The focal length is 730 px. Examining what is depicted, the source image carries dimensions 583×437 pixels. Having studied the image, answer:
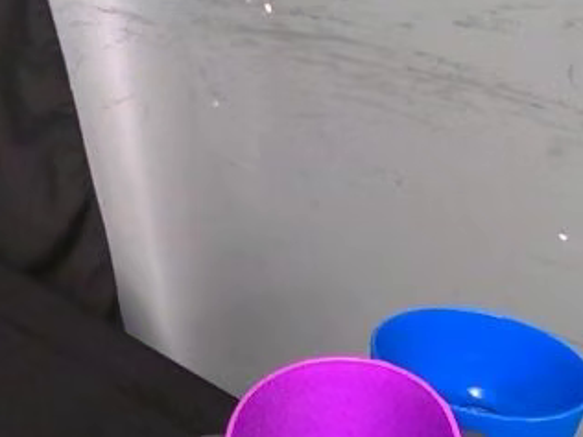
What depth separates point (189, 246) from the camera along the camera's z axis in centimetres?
95.1

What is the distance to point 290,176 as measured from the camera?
76.6cm

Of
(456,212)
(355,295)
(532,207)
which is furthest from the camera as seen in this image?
(355,295)

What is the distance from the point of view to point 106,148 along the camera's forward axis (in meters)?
0.949

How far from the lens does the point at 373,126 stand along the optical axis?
26.30 inches

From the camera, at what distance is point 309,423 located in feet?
0.550

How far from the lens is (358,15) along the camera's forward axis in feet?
2.093

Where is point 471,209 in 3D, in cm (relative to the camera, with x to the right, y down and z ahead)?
(15.4, -0.8, 62.5)

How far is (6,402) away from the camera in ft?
1.527

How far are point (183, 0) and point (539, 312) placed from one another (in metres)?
0.489

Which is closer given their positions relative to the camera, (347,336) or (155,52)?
(347,336)

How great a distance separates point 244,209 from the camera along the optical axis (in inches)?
33.14

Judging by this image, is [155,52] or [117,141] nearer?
[155,52]

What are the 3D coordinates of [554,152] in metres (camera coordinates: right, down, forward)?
(0.201, -0.051, 0.555)

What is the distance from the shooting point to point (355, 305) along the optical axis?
2.518 feet

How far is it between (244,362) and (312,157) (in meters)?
0.345

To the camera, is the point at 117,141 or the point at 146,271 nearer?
the point at 117,141

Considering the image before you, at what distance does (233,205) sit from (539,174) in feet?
1.269

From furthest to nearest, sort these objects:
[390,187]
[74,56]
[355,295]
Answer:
[74,56] > [355,295] > [390,187]

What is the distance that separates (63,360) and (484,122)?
0.370 m

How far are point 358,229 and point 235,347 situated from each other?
1.034 feet

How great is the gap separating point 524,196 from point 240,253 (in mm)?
389

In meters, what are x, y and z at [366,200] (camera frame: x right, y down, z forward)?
(0.072, -0.018, 0.705)
